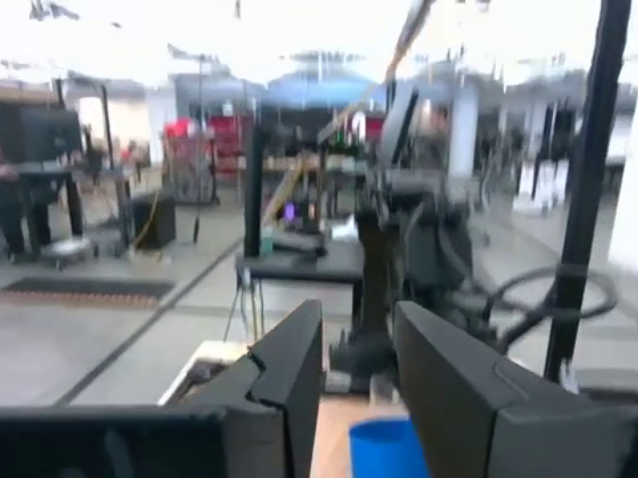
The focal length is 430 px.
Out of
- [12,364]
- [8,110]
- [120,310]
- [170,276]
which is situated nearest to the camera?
[12,364]

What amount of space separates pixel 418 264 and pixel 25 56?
5.709 meters

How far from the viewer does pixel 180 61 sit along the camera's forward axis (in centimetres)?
480.9

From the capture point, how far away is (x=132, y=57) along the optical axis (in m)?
4.779

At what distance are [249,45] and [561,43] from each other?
3.288 metres

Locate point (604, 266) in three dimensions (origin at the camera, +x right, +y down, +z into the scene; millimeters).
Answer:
(2507, 240, 3755)

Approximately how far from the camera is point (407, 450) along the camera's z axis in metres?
0.379

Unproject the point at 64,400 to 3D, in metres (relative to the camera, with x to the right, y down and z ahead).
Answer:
(-1.298, 0.823, 2.172)

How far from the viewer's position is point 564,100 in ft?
15.152

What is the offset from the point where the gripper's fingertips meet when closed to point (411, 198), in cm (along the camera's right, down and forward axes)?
(8.7, -6.3, 34.6)

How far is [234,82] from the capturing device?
4904mm

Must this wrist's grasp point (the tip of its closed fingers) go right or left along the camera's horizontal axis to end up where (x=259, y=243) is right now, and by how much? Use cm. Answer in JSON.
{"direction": "left", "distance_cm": 18.5}

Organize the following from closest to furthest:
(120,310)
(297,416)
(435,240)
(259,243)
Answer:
1. (297,416)
2. (435,240)
3. (259,243)
4. (120,310)

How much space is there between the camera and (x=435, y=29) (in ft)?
14.717

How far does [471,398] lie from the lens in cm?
6.3

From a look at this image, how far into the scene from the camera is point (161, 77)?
4859 millimetres

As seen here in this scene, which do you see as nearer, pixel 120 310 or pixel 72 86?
pixel 120 310

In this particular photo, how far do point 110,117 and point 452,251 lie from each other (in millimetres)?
5368

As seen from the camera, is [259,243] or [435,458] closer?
[435,458]

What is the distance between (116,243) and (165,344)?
7.533 ft

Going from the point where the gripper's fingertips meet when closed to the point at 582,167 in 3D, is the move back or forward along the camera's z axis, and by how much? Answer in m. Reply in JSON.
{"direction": "forward", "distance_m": 0.655}

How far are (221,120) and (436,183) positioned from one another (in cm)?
490.6

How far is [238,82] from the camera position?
16.101 feet

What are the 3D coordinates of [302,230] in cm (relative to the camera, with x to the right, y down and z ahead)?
(-5.7, -2.9, 149.2)

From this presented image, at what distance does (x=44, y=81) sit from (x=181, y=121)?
1510mm

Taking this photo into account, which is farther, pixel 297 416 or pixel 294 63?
pixel 294 63

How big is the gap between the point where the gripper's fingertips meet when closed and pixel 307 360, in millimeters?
36
